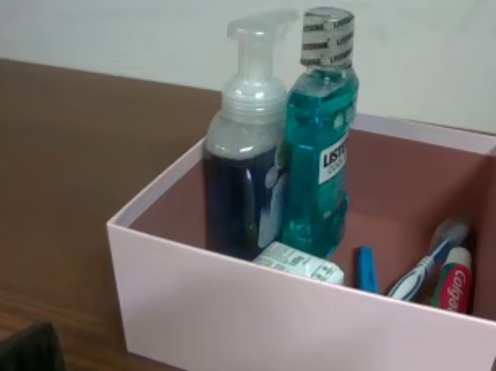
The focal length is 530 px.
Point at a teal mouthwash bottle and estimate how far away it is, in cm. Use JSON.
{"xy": [323, 96], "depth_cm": 31.4}
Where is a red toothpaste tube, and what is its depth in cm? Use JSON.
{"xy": [456, 272], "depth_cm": 35.5}
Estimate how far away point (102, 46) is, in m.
0.682
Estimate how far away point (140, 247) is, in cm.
25.5
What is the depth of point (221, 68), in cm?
65.9
